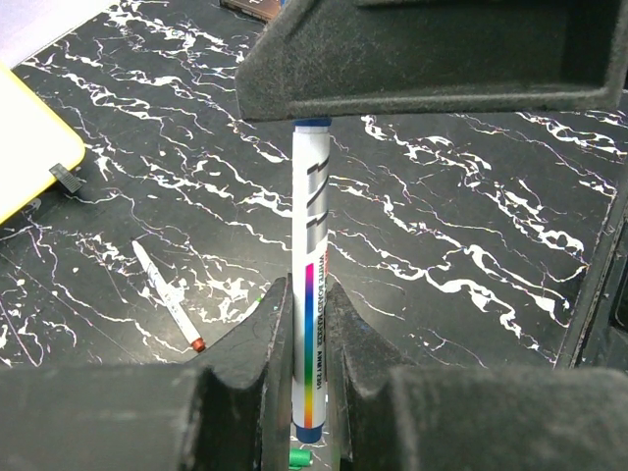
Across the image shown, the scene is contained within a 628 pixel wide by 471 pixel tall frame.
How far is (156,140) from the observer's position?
1.579 ft

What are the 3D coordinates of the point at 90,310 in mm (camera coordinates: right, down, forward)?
(-199, 67, 377)

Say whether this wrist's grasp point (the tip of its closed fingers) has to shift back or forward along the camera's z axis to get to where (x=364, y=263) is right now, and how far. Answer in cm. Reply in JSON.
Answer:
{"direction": "forward", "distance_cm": 25.9}

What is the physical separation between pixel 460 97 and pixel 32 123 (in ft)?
1.50

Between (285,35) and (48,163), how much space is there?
418mm

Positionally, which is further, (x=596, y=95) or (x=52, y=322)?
(x=52, y=322)

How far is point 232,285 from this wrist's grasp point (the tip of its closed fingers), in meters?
0.26

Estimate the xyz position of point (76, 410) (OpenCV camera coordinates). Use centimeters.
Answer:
(-1.8, 1.3, 3.2)

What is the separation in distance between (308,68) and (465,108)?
0.04 m

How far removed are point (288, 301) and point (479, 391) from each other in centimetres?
9.1

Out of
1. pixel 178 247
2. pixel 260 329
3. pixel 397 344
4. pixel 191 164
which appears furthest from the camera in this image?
pixel 191 164

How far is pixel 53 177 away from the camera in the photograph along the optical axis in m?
0.42

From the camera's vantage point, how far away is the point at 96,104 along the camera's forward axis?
20.02 inches

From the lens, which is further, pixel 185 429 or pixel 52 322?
pixel 52 322

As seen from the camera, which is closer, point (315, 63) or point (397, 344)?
point (315, 63)

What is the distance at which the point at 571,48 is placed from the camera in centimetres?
8.6

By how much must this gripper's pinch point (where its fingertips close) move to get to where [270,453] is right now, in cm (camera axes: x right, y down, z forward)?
(-0.6, 1.8, -7.6)

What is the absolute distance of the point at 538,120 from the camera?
1.687 ft

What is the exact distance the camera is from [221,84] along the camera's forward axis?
531 mm

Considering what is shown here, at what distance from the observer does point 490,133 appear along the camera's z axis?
0.50 meters

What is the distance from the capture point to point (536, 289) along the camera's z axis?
397 mm

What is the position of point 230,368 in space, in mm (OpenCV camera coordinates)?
(-15, 23, 74)

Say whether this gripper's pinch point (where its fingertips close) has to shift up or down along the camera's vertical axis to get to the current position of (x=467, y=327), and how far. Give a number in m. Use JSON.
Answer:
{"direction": "down", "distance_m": 0.062}

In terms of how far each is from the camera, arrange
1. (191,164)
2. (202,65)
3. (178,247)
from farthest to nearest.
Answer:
(202,65), (191,164), (178,247)

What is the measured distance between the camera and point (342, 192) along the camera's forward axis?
0.45 m

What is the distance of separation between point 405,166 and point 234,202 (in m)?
0.19
